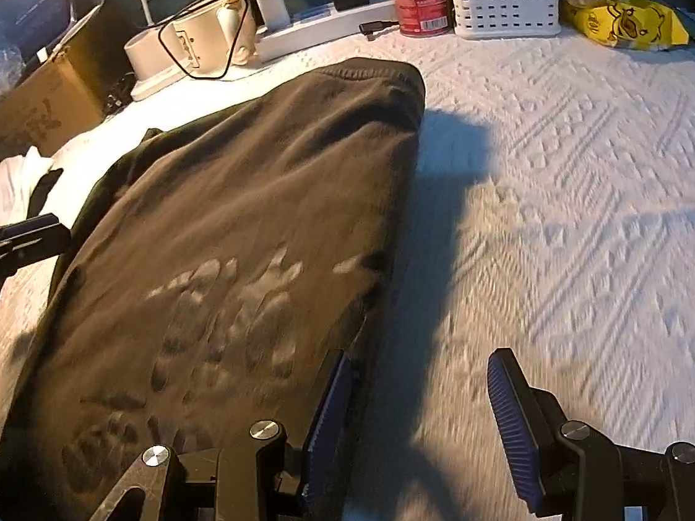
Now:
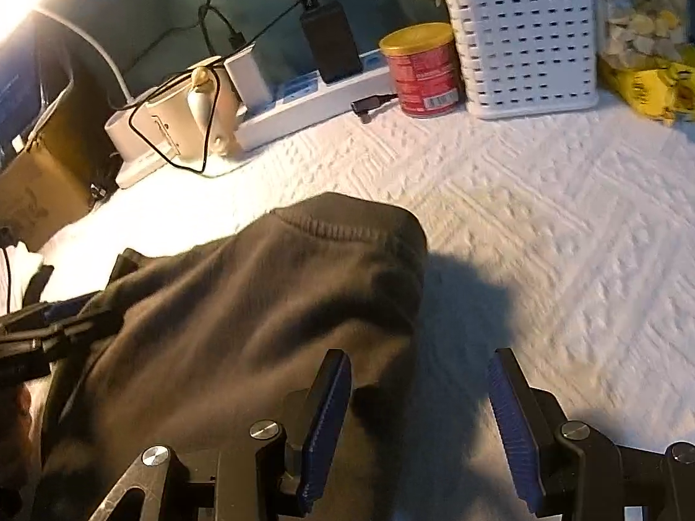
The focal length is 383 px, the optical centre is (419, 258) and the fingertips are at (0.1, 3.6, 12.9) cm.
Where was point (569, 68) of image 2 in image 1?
[537, 3]
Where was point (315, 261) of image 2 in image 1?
[341, 94]
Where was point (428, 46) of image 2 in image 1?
out of view
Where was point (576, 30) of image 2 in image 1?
out of view
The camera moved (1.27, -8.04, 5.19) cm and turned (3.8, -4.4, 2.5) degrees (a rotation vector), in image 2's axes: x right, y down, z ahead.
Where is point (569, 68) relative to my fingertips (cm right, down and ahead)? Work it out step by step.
In image 1: (537, 3)
Lens distortion: too large to triangulate
Depth: about 22.0 cm
Right of the camera: about 10.1 cm
Down from the camera: about -12.7 cm
From the fingertips = (right, down, depth) - fingertips = (10.1, -12.7, 22.0) - (0.1, 3.6, 12.9) = (10.0, -16.3, 9.1) cm
Between the fingers? no
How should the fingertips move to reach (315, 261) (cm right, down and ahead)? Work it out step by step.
In image 1: (341, 94)
Lens distortion: too large to triangulate
Depth: about 15.9 cm
Right of the camera = (x - centre x) * depth / focal length = (315 - 419) * 15.9 / 383 = -4.3 cm
Down from the camera = (y - centre y) * depth / focal length = (261 - 258) * 15.9 / 383 = 0.1 cm
From the fingertips = (right, down, depth) - fingertips = (-4.3, 0.1, 15.9) - (0.1, 3.6, 12.9) = (-4.4, -3.5, 3.0) cm
Between the fingers? no
